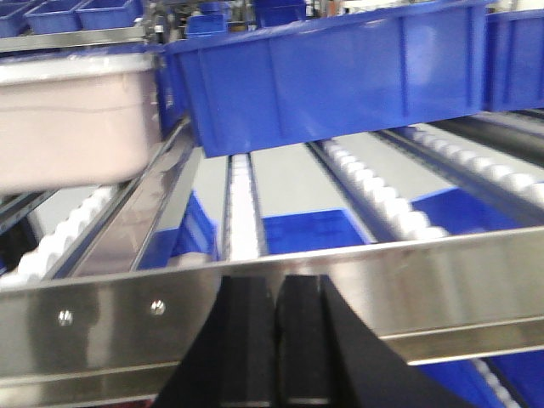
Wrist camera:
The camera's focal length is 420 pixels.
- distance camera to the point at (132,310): 26.4 centimetres
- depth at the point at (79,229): 42.1 centimetres
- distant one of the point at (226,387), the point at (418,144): the point at (418,144)
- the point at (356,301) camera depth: 27.4 centimetres
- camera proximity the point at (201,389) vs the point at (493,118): the point at (201,389)
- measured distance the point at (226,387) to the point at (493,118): 70.0 centimetres
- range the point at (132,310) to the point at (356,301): 14.3 centimetres
